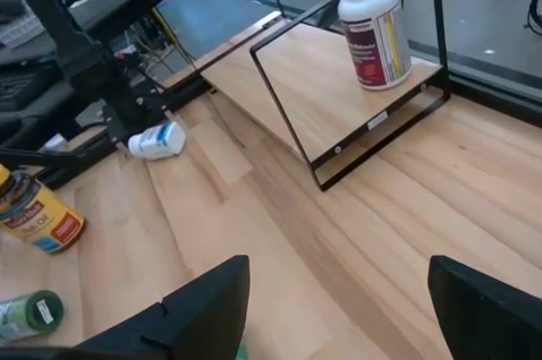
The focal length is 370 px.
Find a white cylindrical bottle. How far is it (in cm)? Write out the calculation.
Location: (371, 17)
Edge pixels: (349, 47), (406, 37)
Span in pixels = √((406 - 349)² + (47 - 37)²) = 58 px
Actual span ≈ 6.2 cm
Depth = focal length · actual span / span in pixels = 370 · 6.2 / 58 = 39.6 cm
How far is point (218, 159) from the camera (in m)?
0.553
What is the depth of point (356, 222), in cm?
38.2
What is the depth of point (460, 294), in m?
0.088
